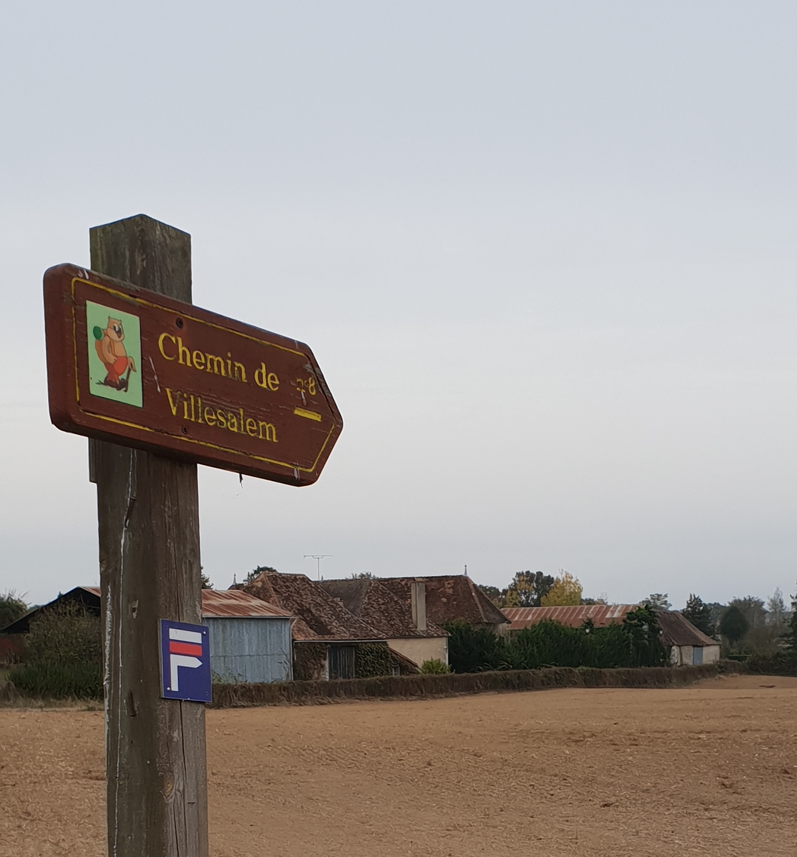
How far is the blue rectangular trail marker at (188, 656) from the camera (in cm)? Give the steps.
Edges: (184, 622), (188, 701)
Real span across the view: about 21.1 cm
Span in pixels = sqrt((188 - 184)^2 + (701 - 622)^2) = 79 px
Focal length: about 1100 px
Distance from the camera = focal length * real span / span in pixels = 1100 * 21.1 / 79 = 293.8 cm
